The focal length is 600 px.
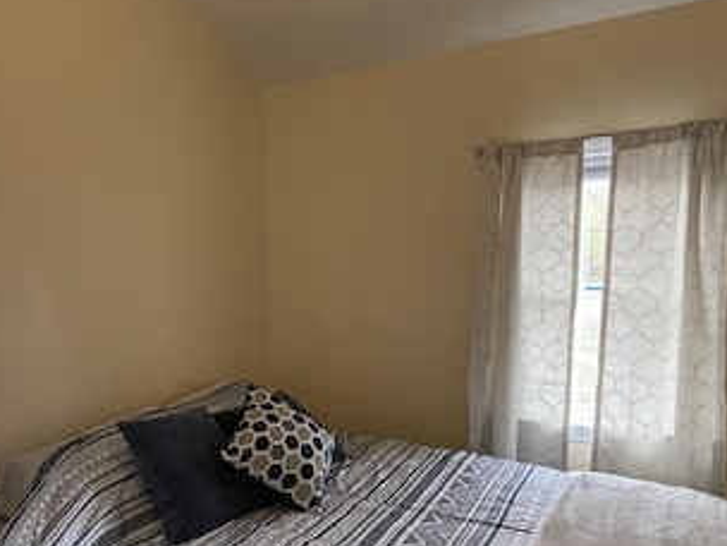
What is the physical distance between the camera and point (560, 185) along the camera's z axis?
8.79ft

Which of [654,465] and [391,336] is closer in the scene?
[654,465]

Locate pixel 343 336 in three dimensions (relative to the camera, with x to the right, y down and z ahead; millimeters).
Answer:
(-136, 342, 3122)

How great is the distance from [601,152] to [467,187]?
1.73 ft

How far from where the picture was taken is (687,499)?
82.7 inches

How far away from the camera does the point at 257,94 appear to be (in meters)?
3.26

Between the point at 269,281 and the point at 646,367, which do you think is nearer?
the point at 646,367

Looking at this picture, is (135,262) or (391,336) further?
(391,336)

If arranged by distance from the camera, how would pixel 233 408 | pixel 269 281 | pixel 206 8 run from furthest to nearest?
pixel 269 281
pixel 206 8
pixel 233 408

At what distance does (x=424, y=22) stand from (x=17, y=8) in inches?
64.7

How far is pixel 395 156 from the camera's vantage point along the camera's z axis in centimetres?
301

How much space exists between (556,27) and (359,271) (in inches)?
51.2

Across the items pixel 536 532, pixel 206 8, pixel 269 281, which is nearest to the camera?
pixel 536 532

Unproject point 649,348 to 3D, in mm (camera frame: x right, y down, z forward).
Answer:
(1053, 311, 2543)

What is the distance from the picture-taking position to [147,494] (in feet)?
5.60

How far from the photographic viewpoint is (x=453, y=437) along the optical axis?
2.91 m

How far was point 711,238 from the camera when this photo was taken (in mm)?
2475

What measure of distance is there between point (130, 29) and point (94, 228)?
837 mm

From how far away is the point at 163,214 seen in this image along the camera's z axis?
2523 millimetres

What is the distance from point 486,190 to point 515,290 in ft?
1.48

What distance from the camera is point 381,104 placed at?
304 cm

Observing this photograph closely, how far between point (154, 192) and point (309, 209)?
3.04ft

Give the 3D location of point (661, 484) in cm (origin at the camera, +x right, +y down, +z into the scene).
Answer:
(103, 78, 233)
